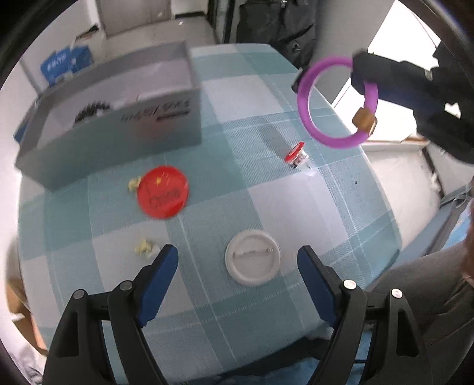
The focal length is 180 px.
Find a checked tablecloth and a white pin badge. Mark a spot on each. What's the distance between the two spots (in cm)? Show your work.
Checked tablecloth: pixel (296, 213), depth ≈ 14.5 cm
White pin badge: pixel (253, 257), depth ≈ 13.0 cm
Difference in the image plane ≈ 4.9 cm
Depth difference = 14.5 − 13.0 = 1.5 cm
Distance = √(difference in the image plane² + depth difference²) = √(4.9² + 1.5²) = 5.1 cm
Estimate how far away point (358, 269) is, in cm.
13.4
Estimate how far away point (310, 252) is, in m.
0.10
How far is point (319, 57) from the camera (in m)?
0.32
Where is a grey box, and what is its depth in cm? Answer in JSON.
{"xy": [118, 124], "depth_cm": 9.7}
